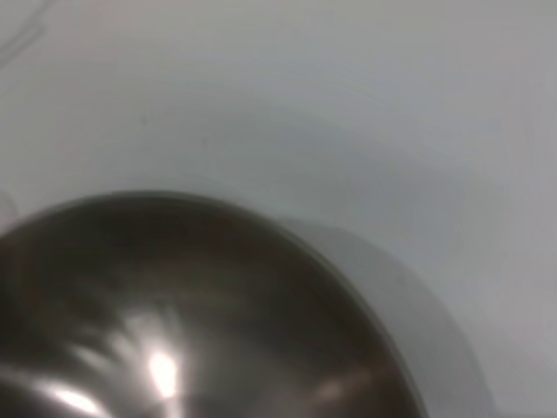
The distance from the camera to the white table @ (348,87) is 33.2cm.
Comparing the surface at (462,162) with the surface at (245,55), the nearer to the camera is the surface at (462,162).
The surface at (294,16) is farther from the camera than the surface at (482,276) by 8.1cm.
The surface at (318,203) has a depth from the camera of 30.4cm.
The surface at (140,139) is at a depth of 33.5cm.
